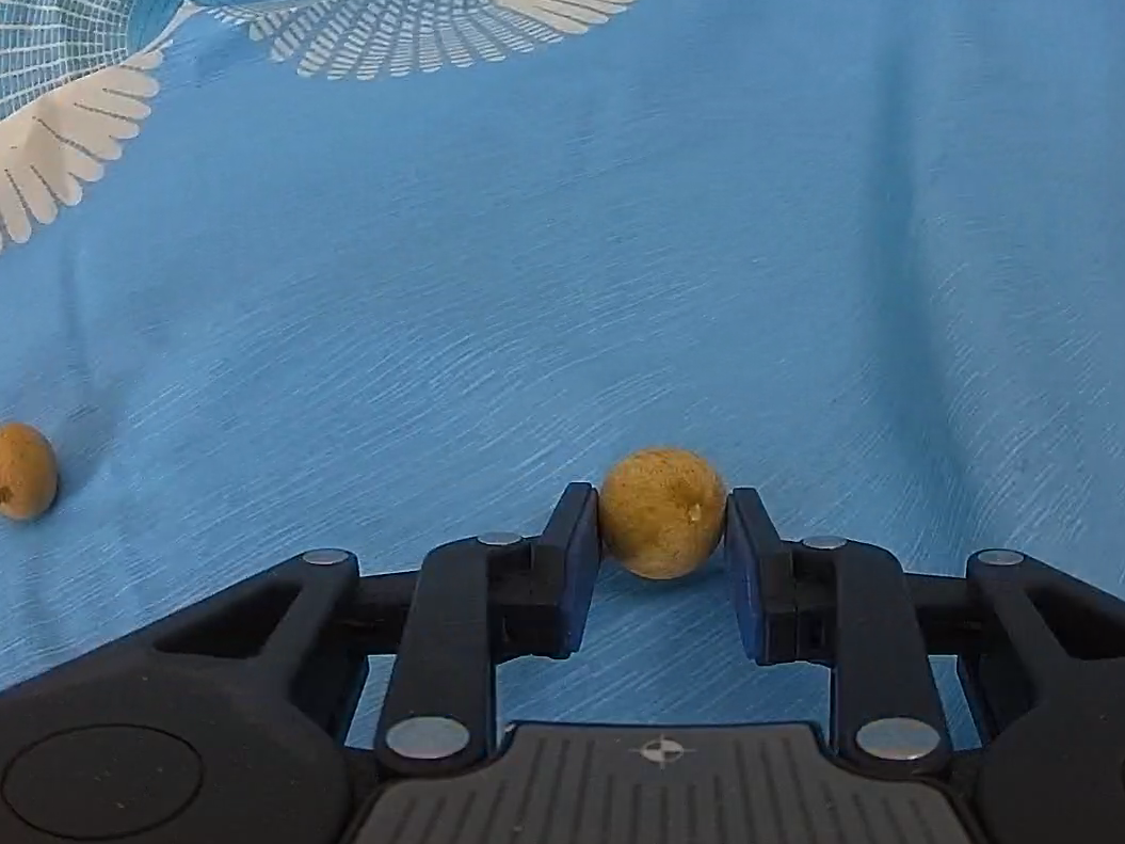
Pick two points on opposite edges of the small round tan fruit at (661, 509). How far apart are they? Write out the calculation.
Real span ≈ 2.3 cm
Endpoints: (649, 579), (672, 447)
Span in pixels = √((672 - 649)² + (579 - 447)²) = 134 px
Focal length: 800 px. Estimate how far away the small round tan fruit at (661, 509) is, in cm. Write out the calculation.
Depth = focal length · real span / span in pixels = 800 · 2.3 / 134 = 13.7 cm
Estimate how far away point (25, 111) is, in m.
0.263
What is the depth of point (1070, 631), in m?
0.076
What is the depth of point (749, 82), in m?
0.306
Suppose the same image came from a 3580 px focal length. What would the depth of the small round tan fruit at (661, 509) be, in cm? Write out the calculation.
Depth = focal length · real span / span in pixels = 3580 · 2.3 / 134 = 61.4 cm
